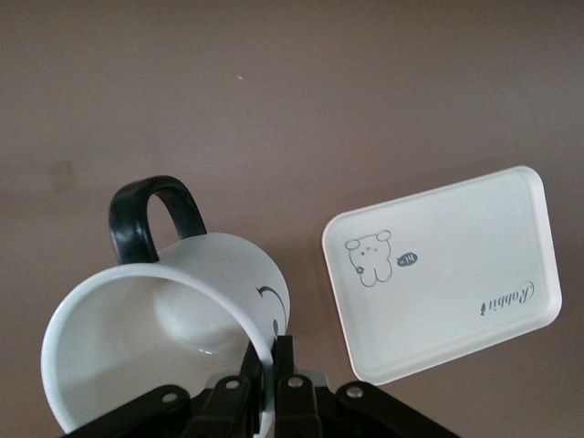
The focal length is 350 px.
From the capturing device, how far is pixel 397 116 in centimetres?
42.9

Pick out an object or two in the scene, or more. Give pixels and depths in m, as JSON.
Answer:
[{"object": "cup", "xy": [182, 328], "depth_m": 0.215}, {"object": "tray", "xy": [447, 273], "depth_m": 0.452}]

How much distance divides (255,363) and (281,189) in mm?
289

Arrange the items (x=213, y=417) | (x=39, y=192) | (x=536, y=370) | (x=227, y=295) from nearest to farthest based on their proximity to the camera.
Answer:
(x=213, y=417), (x=227, y=295), (x=39, y=192), (x=536, y=370)

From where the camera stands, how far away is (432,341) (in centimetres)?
45.3

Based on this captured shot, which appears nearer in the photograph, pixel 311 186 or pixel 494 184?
pixel 311 186

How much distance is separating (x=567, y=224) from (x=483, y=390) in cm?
25.5

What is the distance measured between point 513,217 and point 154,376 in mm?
466

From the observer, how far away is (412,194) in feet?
1.434

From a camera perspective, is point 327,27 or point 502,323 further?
point 502,323

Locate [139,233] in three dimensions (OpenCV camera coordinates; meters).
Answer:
(-0.057, 0.004, 0.130)

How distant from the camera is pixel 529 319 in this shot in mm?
480

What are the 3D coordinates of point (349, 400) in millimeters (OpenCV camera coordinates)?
(16, 53, 106)

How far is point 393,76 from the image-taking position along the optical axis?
42.5 centimetres

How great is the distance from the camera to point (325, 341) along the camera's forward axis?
1.403 ft

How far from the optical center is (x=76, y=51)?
14.21 inches

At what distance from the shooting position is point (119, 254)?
131 mm

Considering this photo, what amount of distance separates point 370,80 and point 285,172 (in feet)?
0.499
